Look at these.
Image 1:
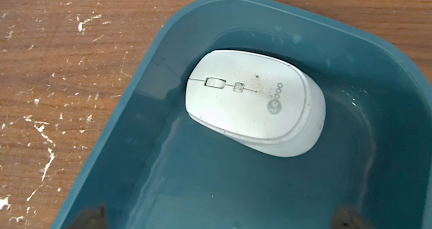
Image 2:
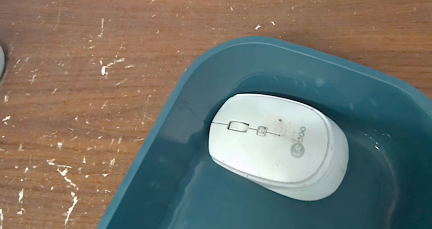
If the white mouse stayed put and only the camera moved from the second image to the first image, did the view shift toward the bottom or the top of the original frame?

the bottom

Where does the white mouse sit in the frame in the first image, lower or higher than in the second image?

higher

